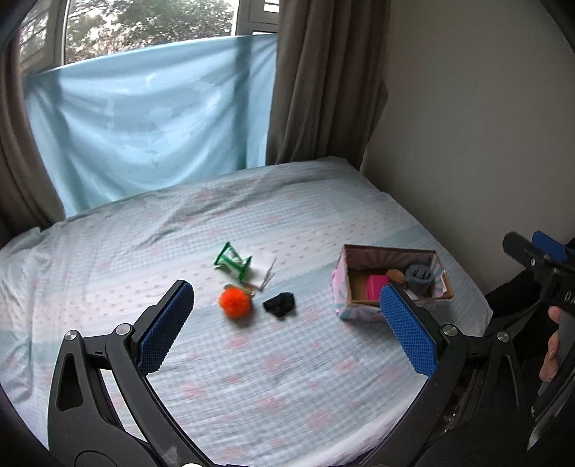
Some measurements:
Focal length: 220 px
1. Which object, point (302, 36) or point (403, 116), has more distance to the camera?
Point (403, 116).
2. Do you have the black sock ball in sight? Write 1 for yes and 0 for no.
1
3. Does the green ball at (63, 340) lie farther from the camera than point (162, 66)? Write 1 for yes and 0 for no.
Green ball not found.
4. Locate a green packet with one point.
(232, 259)
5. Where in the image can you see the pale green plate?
Not in this picture.
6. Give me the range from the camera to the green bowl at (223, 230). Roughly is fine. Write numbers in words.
No green bowl in view.
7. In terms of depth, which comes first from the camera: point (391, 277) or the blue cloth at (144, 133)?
Point (391, 277).
